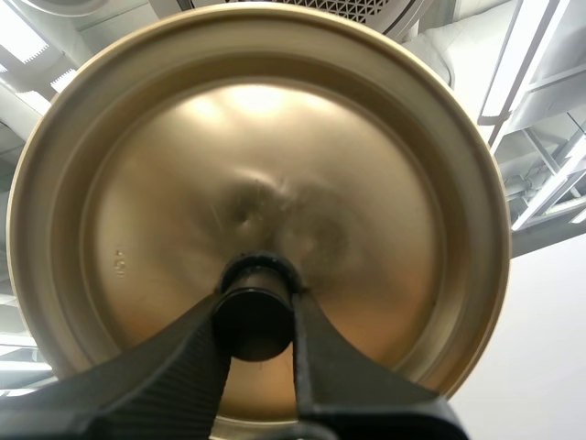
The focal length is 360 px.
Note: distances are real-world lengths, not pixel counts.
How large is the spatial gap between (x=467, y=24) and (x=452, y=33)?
0.09 m

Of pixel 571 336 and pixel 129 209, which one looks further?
pixel 571 336

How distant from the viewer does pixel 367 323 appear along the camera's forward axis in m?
0.16

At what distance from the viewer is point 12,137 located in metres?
2.31

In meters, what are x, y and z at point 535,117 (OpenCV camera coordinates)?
(1.440, -0.620, 2.154)

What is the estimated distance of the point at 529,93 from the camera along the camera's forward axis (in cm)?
194.7

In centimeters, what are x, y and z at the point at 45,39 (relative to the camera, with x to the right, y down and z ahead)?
(-85.9, -60.6, 119.2)

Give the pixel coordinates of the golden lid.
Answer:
[275,137]

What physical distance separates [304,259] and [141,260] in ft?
0.24

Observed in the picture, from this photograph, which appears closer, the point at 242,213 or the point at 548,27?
the point at 242,213

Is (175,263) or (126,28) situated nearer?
(175,263)

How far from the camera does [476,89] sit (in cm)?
177.5

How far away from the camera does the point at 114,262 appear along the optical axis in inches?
6.28

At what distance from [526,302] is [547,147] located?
9.938 ft

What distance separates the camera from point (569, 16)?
1538 millimetres

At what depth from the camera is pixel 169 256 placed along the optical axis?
159 mm

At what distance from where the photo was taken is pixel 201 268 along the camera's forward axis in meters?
0.16

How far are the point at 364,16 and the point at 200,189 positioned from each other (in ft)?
3.90
